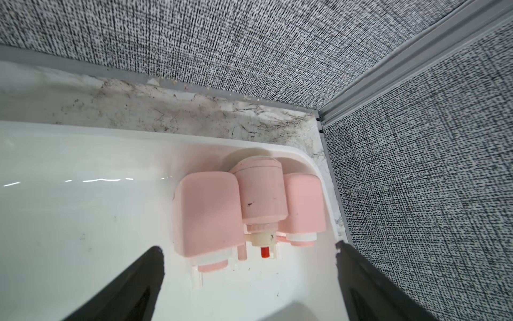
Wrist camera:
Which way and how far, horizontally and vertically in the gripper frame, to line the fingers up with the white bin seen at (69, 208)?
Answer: 17.6 cm to the left; 3.2 cm down.
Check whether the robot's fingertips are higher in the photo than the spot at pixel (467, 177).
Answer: No.
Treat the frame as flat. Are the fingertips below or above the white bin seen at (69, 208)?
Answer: Below.
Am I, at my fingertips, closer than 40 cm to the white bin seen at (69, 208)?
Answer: Yes.
